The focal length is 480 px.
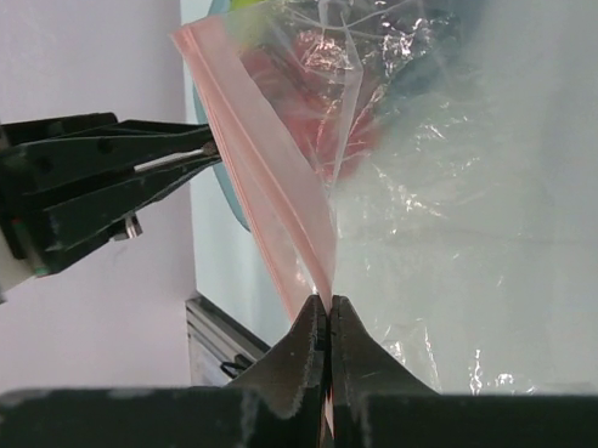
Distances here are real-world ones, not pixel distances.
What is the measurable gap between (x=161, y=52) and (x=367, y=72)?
0.563m

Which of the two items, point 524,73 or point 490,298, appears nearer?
point 524,73

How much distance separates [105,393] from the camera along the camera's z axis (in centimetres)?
3.7

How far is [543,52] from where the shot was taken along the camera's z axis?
0.306m

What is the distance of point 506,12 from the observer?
31.4 centimetres

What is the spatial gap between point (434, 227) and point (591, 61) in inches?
6.34

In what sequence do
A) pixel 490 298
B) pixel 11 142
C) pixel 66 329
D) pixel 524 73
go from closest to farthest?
pixel 11 142
pixel 524 73
pixel 490 298
pixel 66 329

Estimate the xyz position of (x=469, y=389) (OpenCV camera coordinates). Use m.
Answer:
(0.140, 0.136, 0.378)

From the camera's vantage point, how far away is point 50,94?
2.413ft

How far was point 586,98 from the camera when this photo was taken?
0.292 metres

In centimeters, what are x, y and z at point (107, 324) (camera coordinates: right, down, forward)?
(-33.7, 17.8, 86.3)

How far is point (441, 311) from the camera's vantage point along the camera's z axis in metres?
0.400

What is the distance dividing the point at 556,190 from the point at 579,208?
0.77 inches

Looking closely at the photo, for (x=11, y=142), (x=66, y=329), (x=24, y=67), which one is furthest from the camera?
(x=66, y=329)

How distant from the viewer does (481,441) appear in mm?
32

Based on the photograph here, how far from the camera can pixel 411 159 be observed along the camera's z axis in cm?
37.9

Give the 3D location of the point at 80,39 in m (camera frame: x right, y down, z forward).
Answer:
(-0.321, -0.273, 0.742)

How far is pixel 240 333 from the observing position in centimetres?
78.2

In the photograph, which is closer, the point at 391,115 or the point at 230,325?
the point at 391,115

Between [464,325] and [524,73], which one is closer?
[524,73]

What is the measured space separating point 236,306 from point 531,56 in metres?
0.577

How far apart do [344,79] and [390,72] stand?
3.6 centimetres

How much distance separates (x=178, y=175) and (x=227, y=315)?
0.576 m
